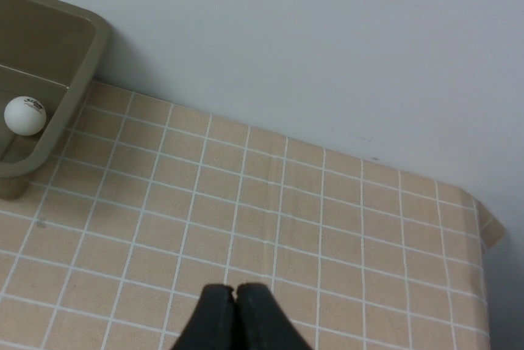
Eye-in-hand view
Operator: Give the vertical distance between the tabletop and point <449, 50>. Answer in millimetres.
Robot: Its height is 175 millimetres.
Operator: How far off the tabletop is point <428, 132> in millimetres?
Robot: It's 67 millimetres up.
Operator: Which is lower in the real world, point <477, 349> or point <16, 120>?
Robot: Point <477, 349> is lower.
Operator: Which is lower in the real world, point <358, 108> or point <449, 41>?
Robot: Point <358, 108> is lower.
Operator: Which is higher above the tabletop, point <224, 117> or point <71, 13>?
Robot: Point <71, 13> is higher.
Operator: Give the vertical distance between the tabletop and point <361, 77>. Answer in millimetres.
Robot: Its height is 112 millimetres.
